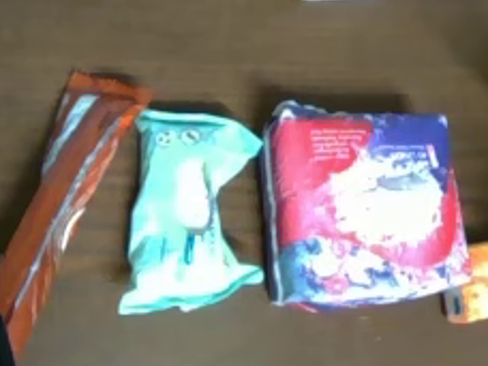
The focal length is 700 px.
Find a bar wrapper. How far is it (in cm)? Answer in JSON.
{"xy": [362, 191], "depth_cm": 43.6}
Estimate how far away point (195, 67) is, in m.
0.47
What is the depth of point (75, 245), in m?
0.41
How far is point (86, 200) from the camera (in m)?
0.40
